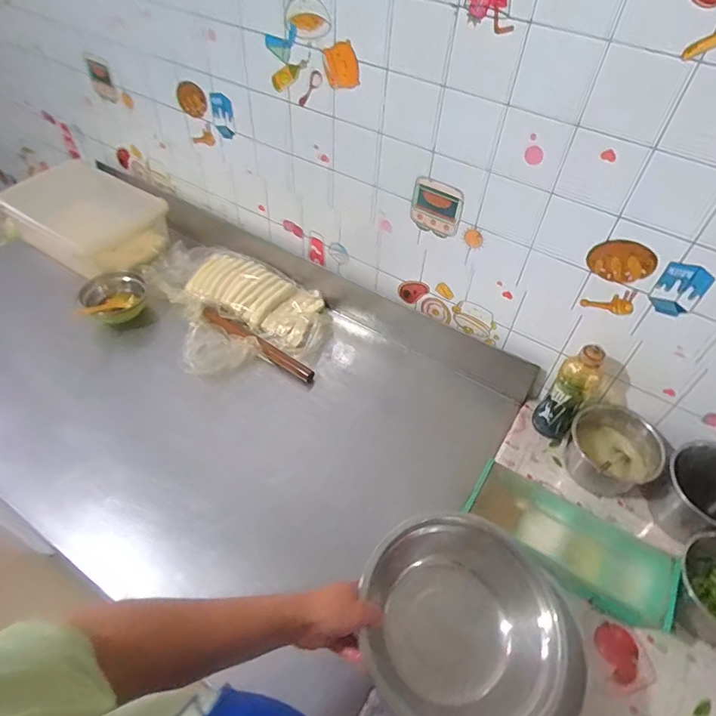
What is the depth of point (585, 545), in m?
0.725
